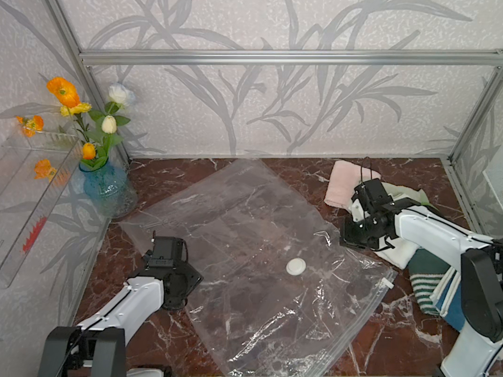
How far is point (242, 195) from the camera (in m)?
1.131
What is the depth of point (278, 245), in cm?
101.0
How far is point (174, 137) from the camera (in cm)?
121.1
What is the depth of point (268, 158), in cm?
122.6
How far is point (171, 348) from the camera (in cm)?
83.2
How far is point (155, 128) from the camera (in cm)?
117.7
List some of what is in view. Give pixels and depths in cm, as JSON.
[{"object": "orange white artificial flowers", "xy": [99, 126], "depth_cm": 91.1}, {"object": "blue glass vase", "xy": [107, 187], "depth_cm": 98.6}]
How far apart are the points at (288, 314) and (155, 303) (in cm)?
37.5
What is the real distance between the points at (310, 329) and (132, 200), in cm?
67.5
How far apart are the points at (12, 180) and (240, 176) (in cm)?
62.0
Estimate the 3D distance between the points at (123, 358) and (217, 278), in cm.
49.0
